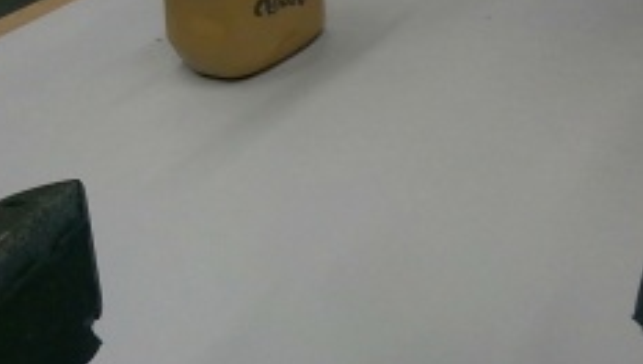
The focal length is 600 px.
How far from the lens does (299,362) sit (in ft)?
0.553

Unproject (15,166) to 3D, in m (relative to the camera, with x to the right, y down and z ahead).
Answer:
(-0.142, -0.007, 0.277)

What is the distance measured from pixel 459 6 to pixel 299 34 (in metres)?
0.094

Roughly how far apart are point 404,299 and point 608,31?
0.636 feet

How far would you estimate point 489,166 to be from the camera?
0.227m

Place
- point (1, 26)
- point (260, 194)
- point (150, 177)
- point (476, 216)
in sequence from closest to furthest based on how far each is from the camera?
point (476, 216)
point (260, 194)
point (150, 177)
point (1, 26)

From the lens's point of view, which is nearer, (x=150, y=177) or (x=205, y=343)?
(x=205, y=343)

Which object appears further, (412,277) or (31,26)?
(31,26)

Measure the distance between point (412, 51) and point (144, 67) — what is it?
5.82 inches

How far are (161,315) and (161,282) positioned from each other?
0.015 meters

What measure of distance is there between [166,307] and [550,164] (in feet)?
0.482

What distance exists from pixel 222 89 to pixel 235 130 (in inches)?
1.59

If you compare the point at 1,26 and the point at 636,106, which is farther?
the point at 1,26

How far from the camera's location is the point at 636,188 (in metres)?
0.205

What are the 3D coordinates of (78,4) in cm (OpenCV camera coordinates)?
(-17.4, -12.7, 43.9)

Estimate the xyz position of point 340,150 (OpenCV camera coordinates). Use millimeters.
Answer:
(8, -13, 250)

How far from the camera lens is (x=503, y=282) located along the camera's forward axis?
0.595 ft

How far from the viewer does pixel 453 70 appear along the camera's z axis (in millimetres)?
287

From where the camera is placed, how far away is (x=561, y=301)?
0.172 m

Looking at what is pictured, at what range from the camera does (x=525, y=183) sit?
0.216 m

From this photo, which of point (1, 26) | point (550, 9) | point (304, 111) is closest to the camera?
point (304, 111)

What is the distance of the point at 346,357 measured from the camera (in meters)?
0.168

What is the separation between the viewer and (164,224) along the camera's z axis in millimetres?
227
